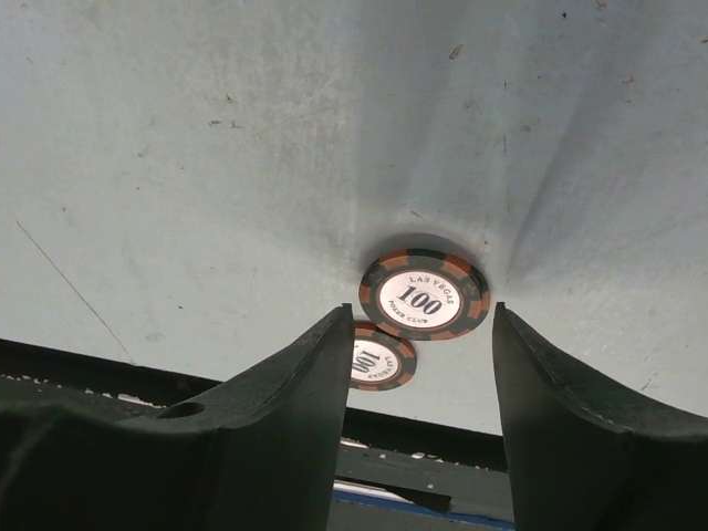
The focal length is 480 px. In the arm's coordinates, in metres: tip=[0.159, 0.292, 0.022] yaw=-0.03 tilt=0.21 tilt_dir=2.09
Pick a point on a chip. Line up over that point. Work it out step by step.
Chip: pixel (424, 295)
Spot straight below the gripper: (424, 301)
Error right in the image ≈ 0.001 m
Error up in the image ≈ 0.003 m
Image right, in the arm's axes = (cos(yaw), sin(yaw)) = (cos(-0.03), sin(-0.03)) = (1.000, -0.030)
Image up, in the arm's axes = (-sin(yaw), cos(yaw)) = (0.030, 1.000)
Move = error right × image right + error up × image up = 0.001 × (1.000, -0.030) + 0.003 × (0.030, 1.000) = (0.001, 0.003) m
Target = tip + move = (0.159, 0.292) + (0.001, 0.003) = (0.160, 0.295) m
Distance to move = √(0.001² + 0.003²) = 0.003 m
Lined up before moving (within 0.02 m)? 0.003 < 0.02, so yes
